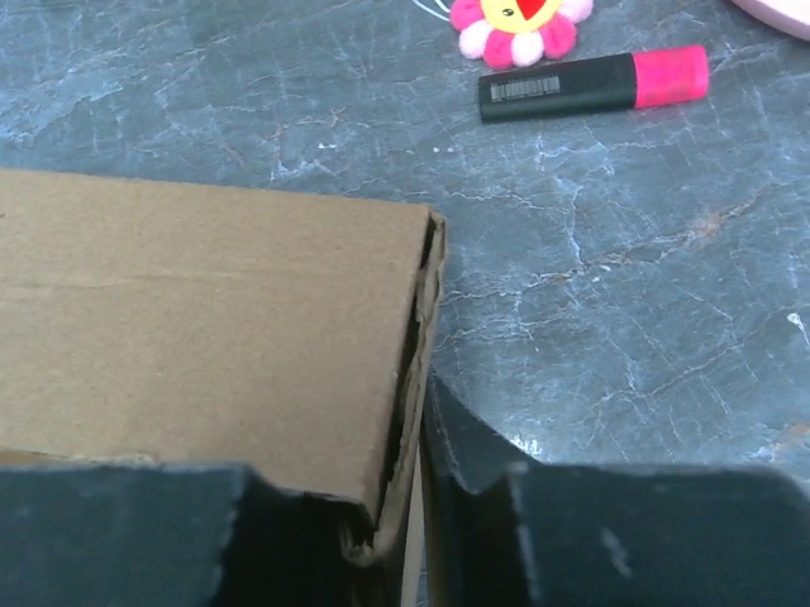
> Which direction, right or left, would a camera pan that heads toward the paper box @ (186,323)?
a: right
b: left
b
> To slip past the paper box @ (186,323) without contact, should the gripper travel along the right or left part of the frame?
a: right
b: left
a
